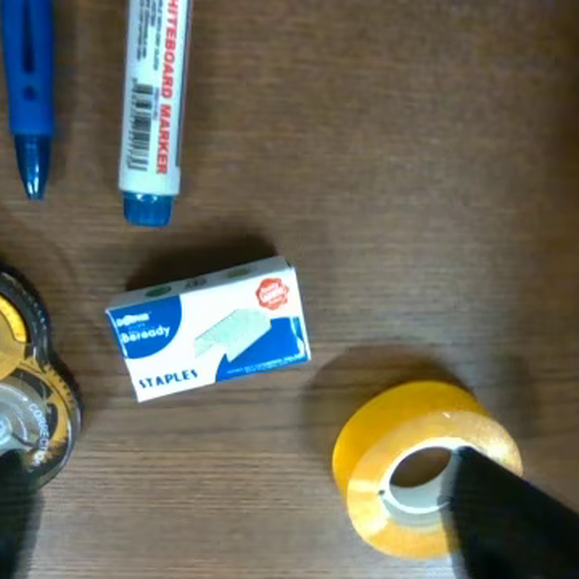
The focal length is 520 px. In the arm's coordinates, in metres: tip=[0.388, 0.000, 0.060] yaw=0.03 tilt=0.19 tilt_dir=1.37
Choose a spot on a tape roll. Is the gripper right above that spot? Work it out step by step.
Tape roll: at (423, 417)
Where the gripper would land: (235, 358)
Error right in the picture ≈ 0.056 m
Error up in the picture ≈ -0.020 m
Picture right, in the arm's axes = (cos(yaw), sin(yaw)) = (cos(0.03), sin(0.03)) = (1.000, 0.030)
Picture up, in the arm's axes = (-sin(yaw), cos(yaw)) = (-0.030, 1.000)
Move = error right × picture right + error up × picture up = 0.056 × (1.000, 0.030) + (-0.020) × (-0.030, 1.000) = (0.057, -0.018) m
Target = tip + move = (0.388, 0.000) + (0.057, -0.018) = (0.445, -0.018) m
Distance to move = √(0.057² + (-0.018)²) = 0.060 m
Lined up (within 0.02 m)? 0.060 ≥ 0.02, so no
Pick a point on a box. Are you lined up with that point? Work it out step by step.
Box: at (208, 328)
Where the gripper would land: (235, 358)
Error right in the picture ≈ -0.008 m
Error up in the picture ≈ 0.009 m
Picture right, in the arm's axes = (cos(yaw), sin(yaw)) = (cos(0.03), sin(0.03)) = (1.000, 0.030)
Picture up, in the arm's axes = (-sin(yaw), cos(yaw)) = (-0.030, 1.000)
Move = error right × picture right + error up × picture up = -0.008 × (1.000, 0.030) + 0.009 × (-0.030, 1.000) = (-0.008, 0.009) m
Target = tip + move = (0.388, 0.000) + (-0.008, 0.009) = (0.380, 0.009) m
Distance to move = √((-0.008)² + 0.009²) = 0.012 m
Lined up (within 0.02 m)? 0.012 < 0.02, so yes
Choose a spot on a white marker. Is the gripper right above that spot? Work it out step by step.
White marker: at (155, 111)
Where the gripper would land: (235, 358)
Error right in the picture ≈ -0.020 m
Error up in the picture ≈ 0.066 m
Picture right, in the arm's axes = (cos(yaw), sin(yaw)) = (cos(0.03), sin(0.03)) = (1.000, 0.030)
Picture up, in the arm's axes = (-sin(yaw), cos(yaw)) = (-0.030, 1.000)
Move = error right × picture right + error up × picture up = -0.020 × (1.000, 0.030) + 0.066 × (-0.030, 1.000) = (-0.022, 0.065) m
Target = tip + move = (0.388, 0.000) + (-0.022, 0.065) = (0.366, 0.065) m
Distance to move = √((-0.022)² + 0.065²) = 0.069 m
Lined up (within 0.02 m)? 0.069 ≥ 0.02, so no
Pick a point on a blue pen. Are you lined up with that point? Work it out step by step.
Blue pen: at (26, 114)
Where the gripper would land: (235, 358)
Error right in the picture ≈ -0.053 m
Error up in the picture ≈ 0.066 m
Picture right, in the arm's axes = (cos(yaw), sin(yaw)) = (cos(0.03), sin(0.03)) = (1.000, 0.030)
Picture up, in the arm's axes = (-sin(yaw), cos(yaw)) = (-0.030, 1.000)
Move = error right × picture right + error up × picture up = -0.053 × (1.000, 0.030) + 0.066 × (-0.030, 1.000) = (-0.055, 0.064) m
Target = tip + move = (0.388, 0.000) + (-0.055, 0.064) = (0.333, 0.064) m
Distance to move = √((-0.055)² + 0.064²) = 0.084 m
Lined up (within 0.02 m)? 0.084 ≥ 0.02, so no
